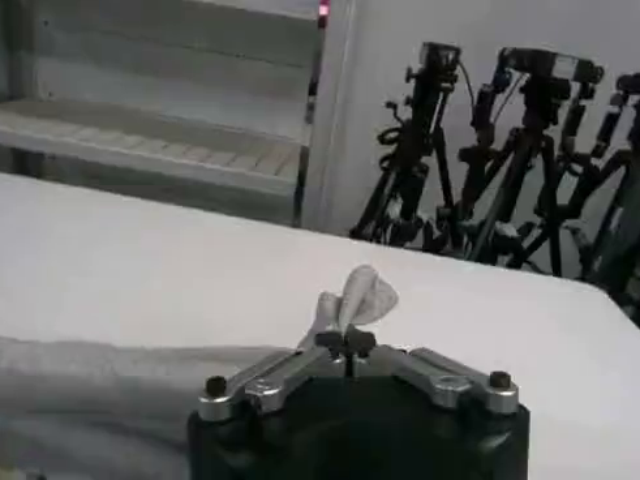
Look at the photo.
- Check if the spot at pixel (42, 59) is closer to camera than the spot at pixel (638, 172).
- No
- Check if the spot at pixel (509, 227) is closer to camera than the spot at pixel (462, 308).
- No
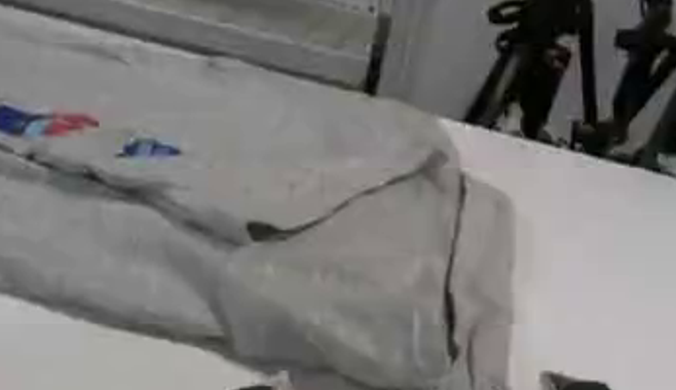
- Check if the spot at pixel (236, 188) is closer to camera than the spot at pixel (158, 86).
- Yes
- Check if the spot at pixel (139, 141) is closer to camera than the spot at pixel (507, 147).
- Yes
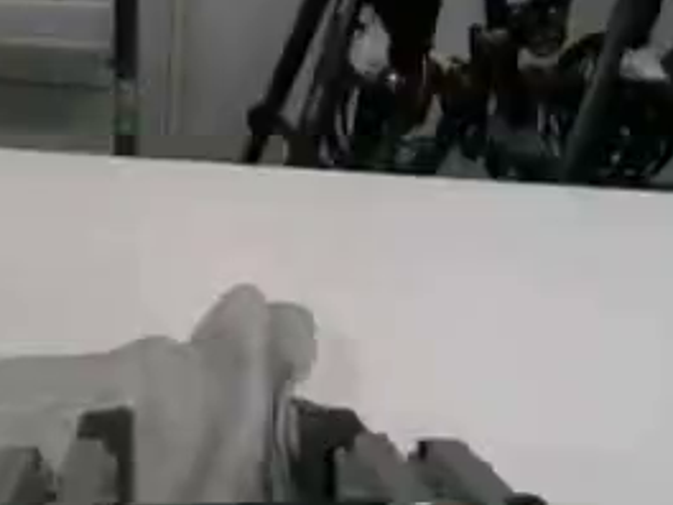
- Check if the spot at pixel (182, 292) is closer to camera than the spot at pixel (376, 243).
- Yes
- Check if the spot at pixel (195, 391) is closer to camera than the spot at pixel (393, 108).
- Yes
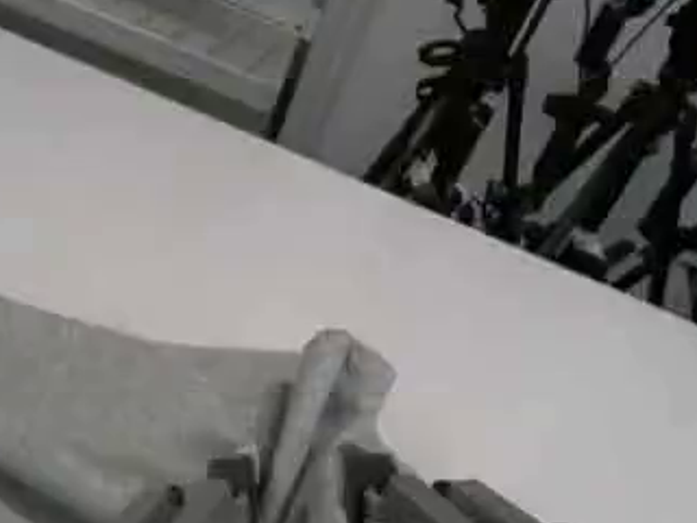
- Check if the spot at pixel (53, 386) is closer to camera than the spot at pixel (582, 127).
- Yes
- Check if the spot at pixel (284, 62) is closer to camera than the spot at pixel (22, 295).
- No
